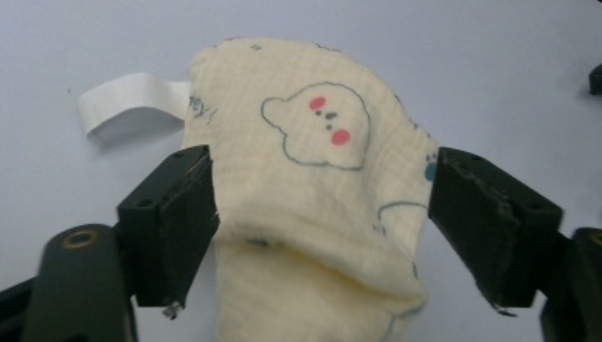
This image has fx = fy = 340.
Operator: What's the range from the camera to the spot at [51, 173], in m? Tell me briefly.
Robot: The depth is 0.190 m.
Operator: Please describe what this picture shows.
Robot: A cream fabric item printed with cartoon drawings and fitted with a white loop lies on a pale surface between two black gripper fingers.
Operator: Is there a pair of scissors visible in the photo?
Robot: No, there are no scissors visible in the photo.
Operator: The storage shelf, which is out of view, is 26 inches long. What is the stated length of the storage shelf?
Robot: 26 inches
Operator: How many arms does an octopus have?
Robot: An octopus has eight arms.
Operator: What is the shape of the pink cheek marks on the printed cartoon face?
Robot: The pink cheek marks are roughly oval.
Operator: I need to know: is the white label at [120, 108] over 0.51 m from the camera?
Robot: No.
